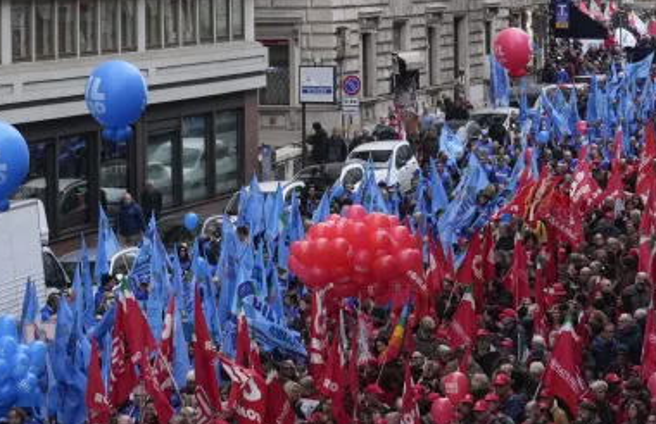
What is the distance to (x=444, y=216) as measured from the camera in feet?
85.2

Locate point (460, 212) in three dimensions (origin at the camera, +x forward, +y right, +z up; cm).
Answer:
(2672, 156, -1)

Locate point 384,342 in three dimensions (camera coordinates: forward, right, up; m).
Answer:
(20.37, 0.50, -1.17)

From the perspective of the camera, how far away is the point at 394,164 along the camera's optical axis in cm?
3680

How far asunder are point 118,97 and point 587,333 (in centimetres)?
949

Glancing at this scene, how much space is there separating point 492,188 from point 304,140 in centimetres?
1287

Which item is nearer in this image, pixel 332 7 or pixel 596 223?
pixel 596 223

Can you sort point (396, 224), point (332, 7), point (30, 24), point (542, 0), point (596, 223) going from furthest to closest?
point (542, 0), point (332, 7), point (30, 24), point (596, 223), point (396, 224)

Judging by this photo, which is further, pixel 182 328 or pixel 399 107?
pixel 399 107

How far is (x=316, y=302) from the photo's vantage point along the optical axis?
2057 cm

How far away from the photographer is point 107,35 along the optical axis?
1516 inches

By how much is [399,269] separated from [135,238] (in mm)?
11945

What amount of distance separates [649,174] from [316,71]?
1296 cm

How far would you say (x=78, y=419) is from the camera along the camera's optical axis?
1779cm

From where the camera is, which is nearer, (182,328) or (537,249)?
(182,328)

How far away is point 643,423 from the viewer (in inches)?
640

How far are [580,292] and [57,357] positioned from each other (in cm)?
597

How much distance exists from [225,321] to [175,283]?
27.1 inches

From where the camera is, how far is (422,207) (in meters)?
27.0

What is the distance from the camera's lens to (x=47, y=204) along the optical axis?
3620 cm

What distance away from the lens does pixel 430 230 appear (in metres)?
25.5

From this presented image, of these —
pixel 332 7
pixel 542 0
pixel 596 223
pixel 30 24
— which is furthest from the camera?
pixel 542 0

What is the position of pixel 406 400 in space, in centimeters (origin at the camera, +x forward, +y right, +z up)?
(1621, 56, -135)
